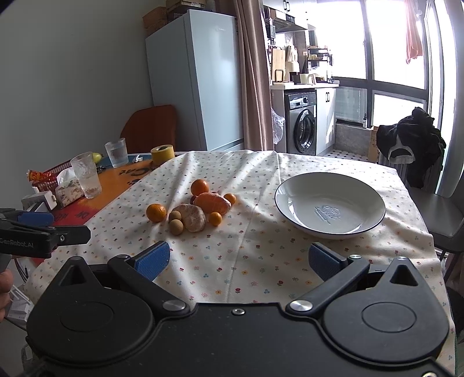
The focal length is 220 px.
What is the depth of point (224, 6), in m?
1.07
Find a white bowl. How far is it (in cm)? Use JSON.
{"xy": [332, 206], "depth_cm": 39.5}
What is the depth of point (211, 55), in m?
1.04
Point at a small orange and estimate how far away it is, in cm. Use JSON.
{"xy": [157, 212], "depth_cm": 39.5}
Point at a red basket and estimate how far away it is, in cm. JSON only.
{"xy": [52, 182], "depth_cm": 48.9}
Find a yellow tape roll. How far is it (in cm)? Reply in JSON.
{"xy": [161, 153], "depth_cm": 68.5}
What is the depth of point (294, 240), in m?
0.33
